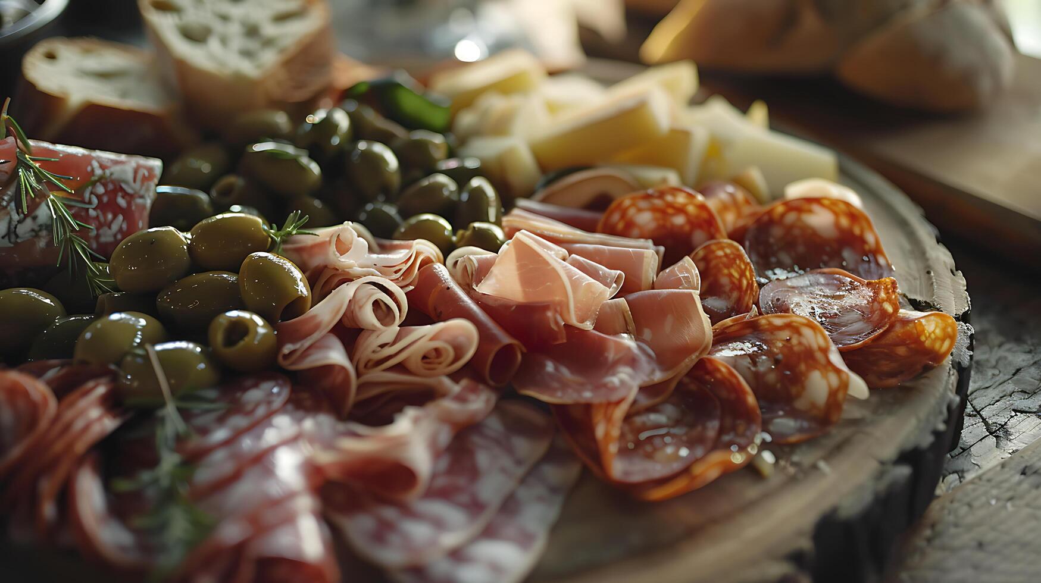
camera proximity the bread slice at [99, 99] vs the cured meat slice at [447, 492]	The cured meat slice
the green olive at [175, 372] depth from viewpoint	23.8 cm
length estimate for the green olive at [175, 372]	2.4 cm
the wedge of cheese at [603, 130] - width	1.9 cm
